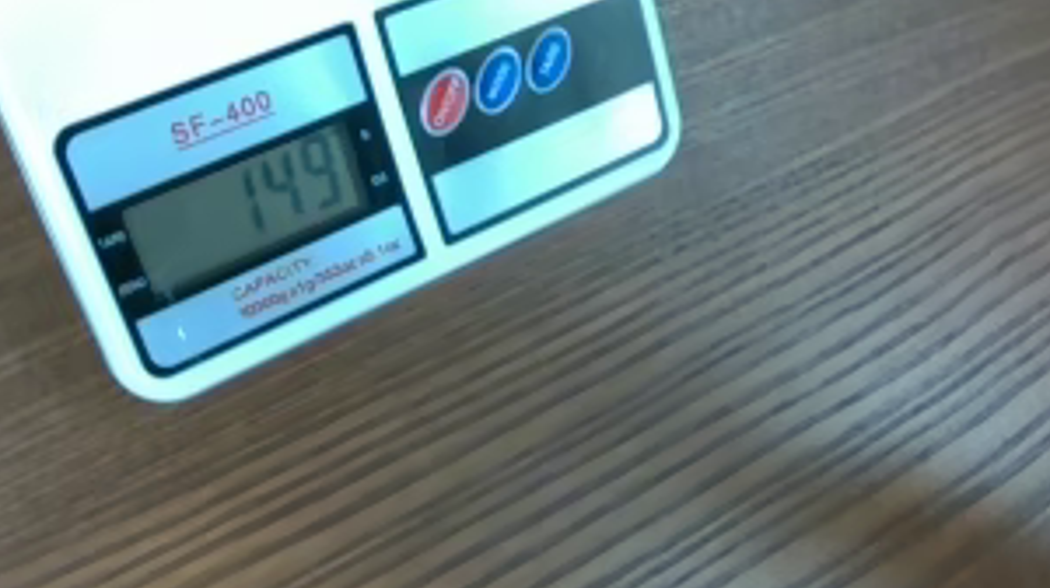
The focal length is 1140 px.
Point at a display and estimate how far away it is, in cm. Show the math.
Position in the image: (225, 222)
Opposite edges: (141, 256), (354, 167)
Size in pixels = √((354 - 141)² + (256 - 167)²) = 231 px
Physical size ≈ 5.0 cm
Depth = focal length · physical size / size in pixels = 1140 · 5.0 / 231 = 24.7 cm
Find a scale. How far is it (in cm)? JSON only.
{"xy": [316, 106], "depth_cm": 24.3}
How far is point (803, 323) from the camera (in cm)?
32.8
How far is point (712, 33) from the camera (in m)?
0.309
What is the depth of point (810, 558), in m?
0.335
